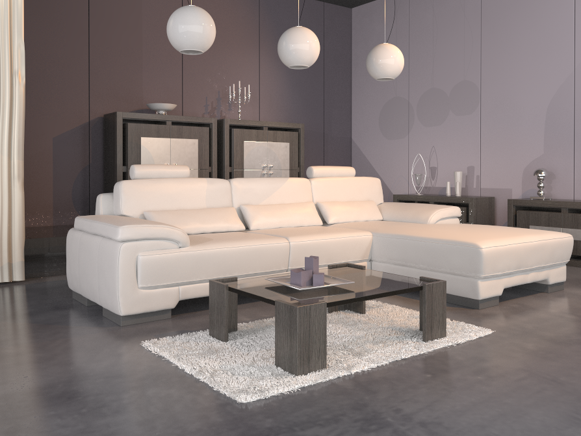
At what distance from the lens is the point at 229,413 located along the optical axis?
196 centimetres

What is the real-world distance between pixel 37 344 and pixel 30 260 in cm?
188

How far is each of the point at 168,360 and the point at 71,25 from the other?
13.5 ft

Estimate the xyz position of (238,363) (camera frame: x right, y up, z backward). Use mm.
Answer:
(-214, -599, -2426)

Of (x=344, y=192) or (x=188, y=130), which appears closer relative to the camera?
(x=344, y=192)

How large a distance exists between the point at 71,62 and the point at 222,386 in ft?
14.1

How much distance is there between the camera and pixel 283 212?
166 inches

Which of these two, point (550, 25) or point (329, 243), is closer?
point (329, 243)

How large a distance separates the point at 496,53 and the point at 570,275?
8.25 feet

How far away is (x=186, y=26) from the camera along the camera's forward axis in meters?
3.41

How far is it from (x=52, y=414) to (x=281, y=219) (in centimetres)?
243

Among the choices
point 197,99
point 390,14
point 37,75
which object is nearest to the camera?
point 37,75

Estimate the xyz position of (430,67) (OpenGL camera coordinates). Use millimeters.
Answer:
(1615, 1730, -6538)

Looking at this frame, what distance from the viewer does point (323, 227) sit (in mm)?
4266

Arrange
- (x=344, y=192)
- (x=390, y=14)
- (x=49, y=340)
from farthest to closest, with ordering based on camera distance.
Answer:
(x=390, y=14) > (x=344, y=192) > (x=49, y=340)

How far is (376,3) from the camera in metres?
7.15

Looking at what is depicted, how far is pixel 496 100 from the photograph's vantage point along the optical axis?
19.3 ft

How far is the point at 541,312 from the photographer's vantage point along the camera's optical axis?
10.9 ft

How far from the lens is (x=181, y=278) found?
3.18 metres

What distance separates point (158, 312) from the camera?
3.16 metres

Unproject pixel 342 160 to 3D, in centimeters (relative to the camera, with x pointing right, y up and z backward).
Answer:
(68, 77, -759)

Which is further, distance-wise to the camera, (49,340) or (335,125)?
(335,125)

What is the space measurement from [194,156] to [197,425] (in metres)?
4.21
